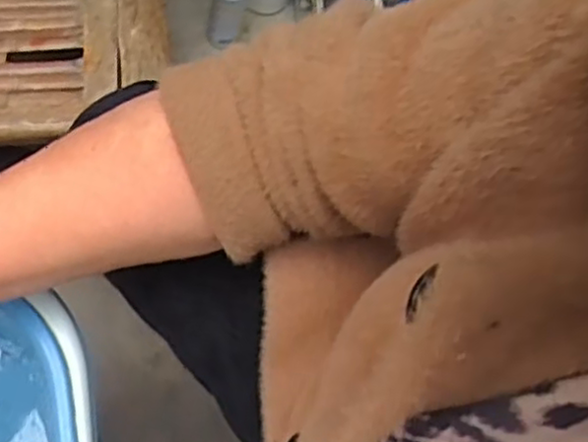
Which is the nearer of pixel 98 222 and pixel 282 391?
pixel 98 222

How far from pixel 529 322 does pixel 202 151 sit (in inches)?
7.34

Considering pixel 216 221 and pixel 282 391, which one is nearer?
pixel 216 221

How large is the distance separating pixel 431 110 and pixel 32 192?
0.184 meters

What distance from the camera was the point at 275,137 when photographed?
13.34 inches

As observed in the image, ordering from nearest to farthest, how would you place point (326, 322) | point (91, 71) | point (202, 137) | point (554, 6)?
point (554, 6), point (202, 137), point (326, 322), point (91, 71)

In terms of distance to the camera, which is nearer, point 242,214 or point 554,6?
point 554,6

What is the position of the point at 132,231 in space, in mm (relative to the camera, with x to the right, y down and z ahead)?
(-82, 5, 348)

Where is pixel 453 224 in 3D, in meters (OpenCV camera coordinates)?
(0.060, 0.001, 0.293)

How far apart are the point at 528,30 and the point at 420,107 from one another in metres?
0.050

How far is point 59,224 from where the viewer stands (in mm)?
332

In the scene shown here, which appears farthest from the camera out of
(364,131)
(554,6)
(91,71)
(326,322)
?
(91,71)

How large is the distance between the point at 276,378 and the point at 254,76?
0.626 feet

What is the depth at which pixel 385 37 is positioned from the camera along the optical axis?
0.312 metres

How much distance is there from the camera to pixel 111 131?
35.0 centimetres

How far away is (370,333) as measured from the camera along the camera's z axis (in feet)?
0.947

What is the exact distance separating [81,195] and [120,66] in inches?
16.89

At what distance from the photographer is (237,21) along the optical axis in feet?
3.387

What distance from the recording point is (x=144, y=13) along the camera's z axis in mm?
744

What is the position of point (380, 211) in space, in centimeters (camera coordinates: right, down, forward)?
(3.8, -0.5, 34.1)

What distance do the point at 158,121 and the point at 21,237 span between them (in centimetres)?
8.9

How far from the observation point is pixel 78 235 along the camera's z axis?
0.338m

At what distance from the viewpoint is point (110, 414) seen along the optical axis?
0.856 metres
